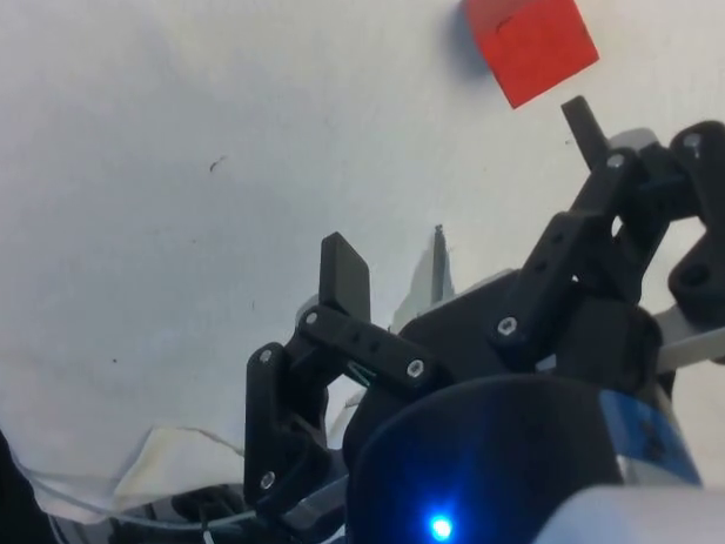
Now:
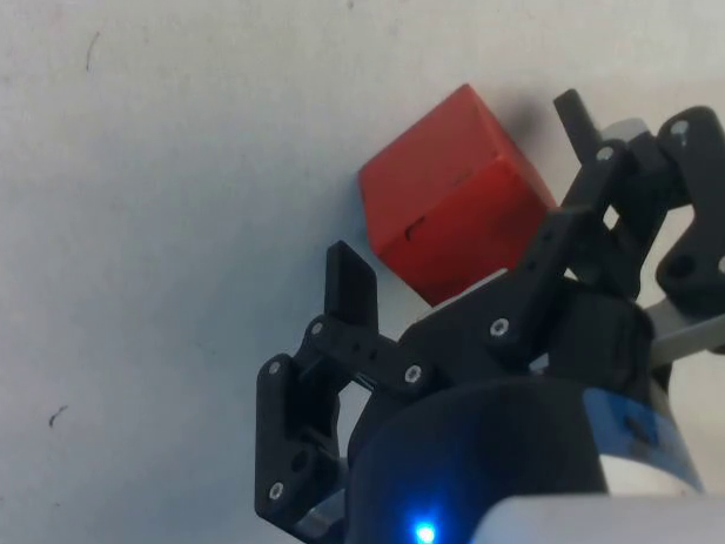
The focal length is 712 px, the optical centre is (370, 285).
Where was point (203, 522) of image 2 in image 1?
[291, 276]
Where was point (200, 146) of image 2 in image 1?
out of view
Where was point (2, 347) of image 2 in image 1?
[197, 100]
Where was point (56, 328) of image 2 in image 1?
[237, 91]
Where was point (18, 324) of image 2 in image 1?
[213, 84]
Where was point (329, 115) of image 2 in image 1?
out of view
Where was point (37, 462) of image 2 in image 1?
[191, 201]
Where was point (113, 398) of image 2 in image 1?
[258, 156]
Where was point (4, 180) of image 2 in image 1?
out of view
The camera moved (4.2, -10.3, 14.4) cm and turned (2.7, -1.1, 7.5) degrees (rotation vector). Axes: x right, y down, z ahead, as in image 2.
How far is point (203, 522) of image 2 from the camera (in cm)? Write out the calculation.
In image 1: (291, 276)
Lens distortion: small
With the camera's turn undone = (291, 276) rotated by (-2.7, 1.1, -7.5) degrees = (306, 319)
Parallax in y = 319 - 522 = -203 px
Pixels from centre = 319 - 285 = 34 px
Depth = (focal length * move down - pixels from centre * move ahead) / parallax = (712 * (-10.3) - 34 * 14.4) / (-203) = (-7333.6 - 489.6) / (-203) = -7823.2 / (-203) = 38.5 cm
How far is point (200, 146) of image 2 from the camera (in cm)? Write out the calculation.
In image 1: out of view, so can't triangulate
Estimated depth ≈ 24.7 cm
